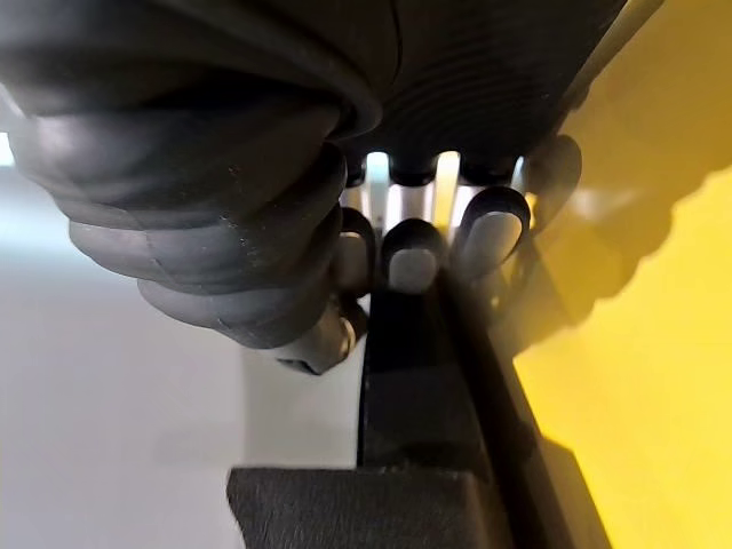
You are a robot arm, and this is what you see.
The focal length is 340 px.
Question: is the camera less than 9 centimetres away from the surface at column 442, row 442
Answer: yes

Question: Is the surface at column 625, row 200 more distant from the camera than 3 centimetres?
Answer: yes

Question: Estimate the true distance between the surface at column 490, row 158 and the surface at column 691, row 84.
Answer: 4.0 centimetres

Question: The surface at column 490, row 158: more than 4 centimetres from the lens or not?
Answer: yes

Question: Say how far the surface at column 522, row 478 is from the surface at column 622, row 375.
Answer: 3.3 centimetres

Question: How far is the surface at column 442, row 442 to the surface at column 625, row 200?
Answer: 6.6 centimetres

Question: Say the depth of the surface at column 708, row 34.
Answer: 6.1 centimetres

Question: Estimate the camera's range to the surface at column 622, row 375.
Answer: 7.2 centimetres

